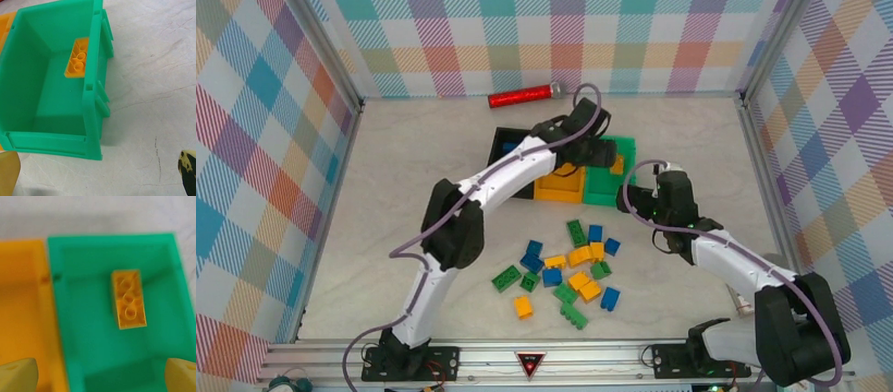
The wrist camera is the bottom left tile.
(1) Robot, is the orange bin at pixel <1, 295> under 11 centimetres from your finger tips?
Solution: no
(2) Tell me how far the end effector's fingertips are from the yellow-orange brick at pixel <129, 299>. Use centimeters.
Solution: 12.3
